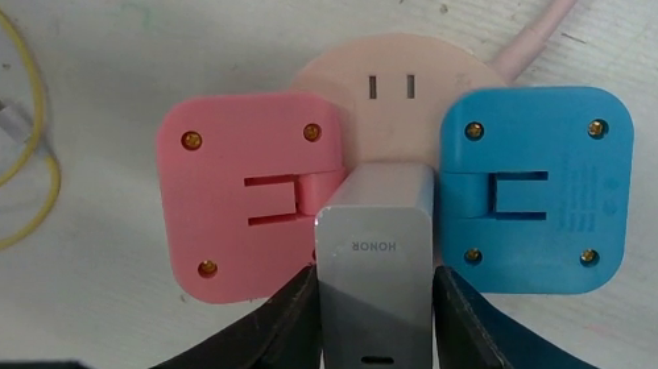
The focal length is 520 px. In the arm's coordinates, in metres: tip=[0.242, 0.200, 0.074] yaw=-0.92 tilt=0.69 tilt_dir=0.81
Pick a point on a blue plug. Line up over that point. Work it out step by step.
Blue plug: pixel (536, 158)
Spot straight below the gripper: (378, 278)
Gap right in the image ≈ 0.045 m
Gap up in the image ≈ 0.034 m
Image right, in the arm's axes = (cos(yaw), sin(yaw)) = (cos(-0.92), sin(-0.92)) = (0.606, -0.796)
Image up, in the arm's axes = (-sin(yaw), cos(yaw)) = (0.796, 0.606)
Move = gap right × image right + gap up × image up = 0.045 × (0.606, -0.796) + 0.034 × (0.796, 0.606) = (0.054, -0.015) m
Target = tip + move = (0.242, 0.200) + (0.054, -0.015) = (0.296, 0.185) m
Length of the move = √(0.054² + (-0.015)²) = 0.056 m
Lined up before the move (within 0.02 m)? 0.056 ≥ 0.02, so no
